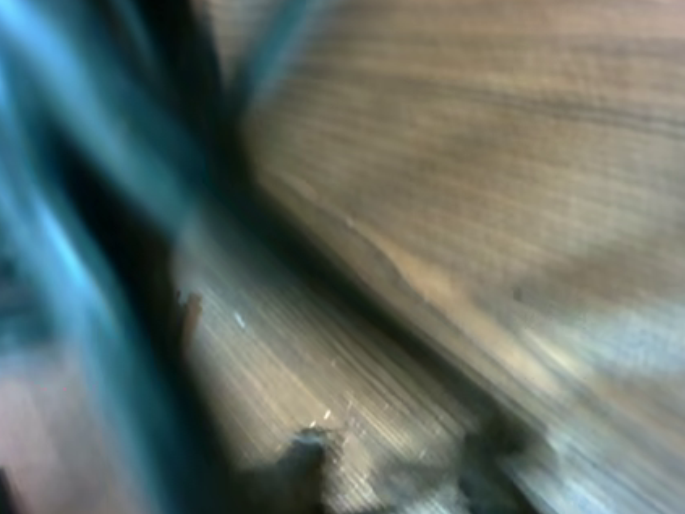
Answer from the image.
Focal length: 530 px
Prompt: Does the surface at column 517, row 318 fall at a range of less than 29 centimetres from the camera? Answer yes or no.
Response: yes

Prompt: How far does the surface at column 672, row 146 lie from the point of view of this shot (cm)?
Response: Relative to the camera, the surface at column 672, row 146 sits at a depth of 15.2 centimetres.

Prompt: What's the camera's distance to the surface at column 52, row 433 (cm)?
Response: The surface at column 52, row 433 lies at roughly 43.5 centimetres from the camera.

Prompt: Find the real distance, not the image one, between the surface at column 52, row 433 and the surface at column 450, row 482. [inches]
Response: A string stretched from the surface at column 52, row 433 to the surface at column 450, row 482 would measure 14.3 inches.

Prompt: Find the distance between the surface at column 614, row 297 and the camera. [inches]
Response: Measured from the camera, the surface at column 614, row 297 is 6.3 inches away.

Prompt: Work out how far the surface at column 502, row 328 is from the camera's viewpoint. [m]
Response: From where the picture was taken, the surface at column 502, row 328 is about 0.185 metres away.

